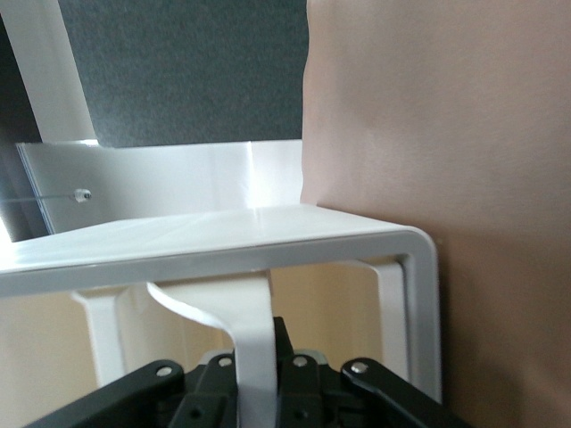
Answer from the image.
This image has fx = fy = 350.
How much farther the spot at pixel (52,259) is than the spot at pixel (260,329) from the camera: 4.7 centimetres.
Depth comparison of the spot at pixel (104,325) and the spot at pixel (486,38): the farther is the spot at pixel (104,325).
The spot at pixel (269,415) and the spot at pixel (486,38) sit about 15.5 centimetres from each other.
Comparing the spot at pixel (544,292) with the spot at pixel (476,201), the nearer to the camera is the spot at pixel (544,292).
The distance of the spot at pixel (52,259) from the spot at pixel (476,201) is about 19.1 centimetres.
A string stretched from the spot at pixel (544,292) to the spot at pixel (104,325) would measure 17.1 centimetres.
